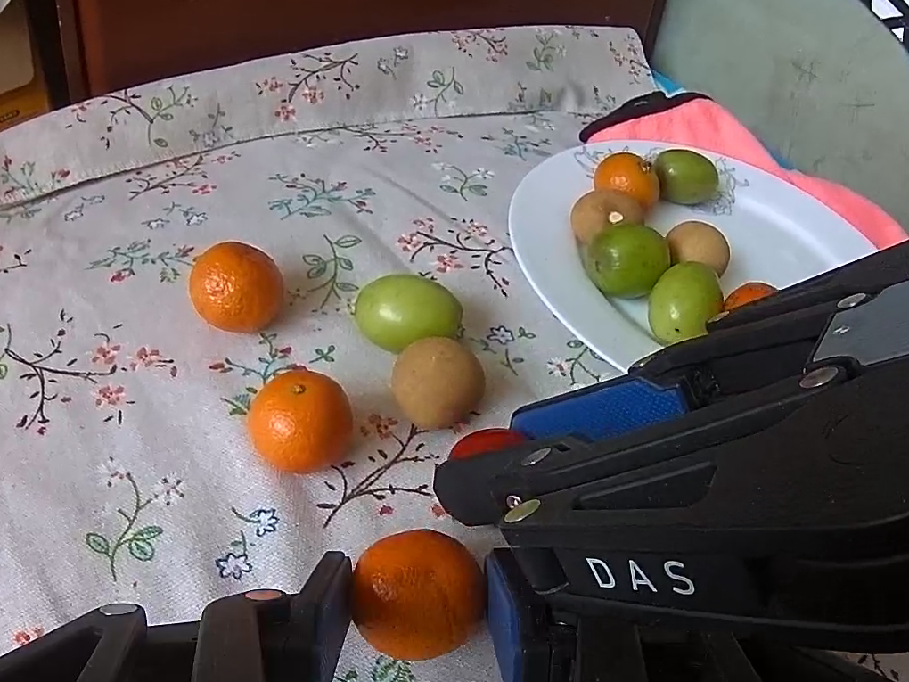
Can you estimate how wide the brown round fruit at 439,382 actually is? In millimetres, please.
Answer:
28 mm
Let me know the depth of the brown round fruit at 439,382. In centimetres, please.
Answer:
19.7 cm
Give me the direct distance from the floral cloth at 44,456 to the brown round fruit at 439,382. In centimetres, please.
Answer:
12.8 cm
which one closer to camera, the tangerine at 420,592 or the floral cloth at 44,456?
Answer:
the tangerine
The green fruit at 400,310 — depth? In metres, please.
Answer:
0.216 m
